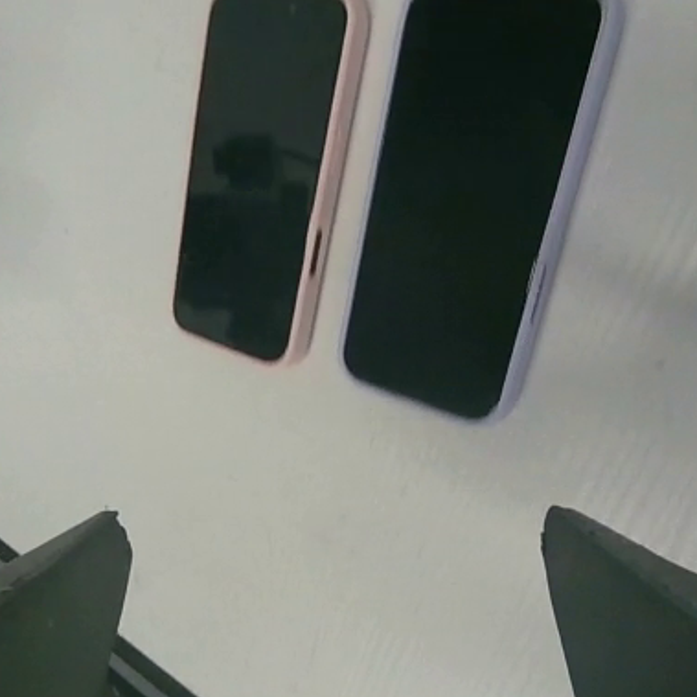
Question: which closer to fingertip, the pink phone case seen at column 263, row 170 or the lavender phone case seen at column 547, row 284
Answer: the lavender phone case

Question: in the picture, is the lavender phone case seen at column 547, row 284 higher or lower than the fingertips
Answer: higher

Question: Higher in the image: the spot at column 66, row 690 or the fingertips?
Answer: the fingertips

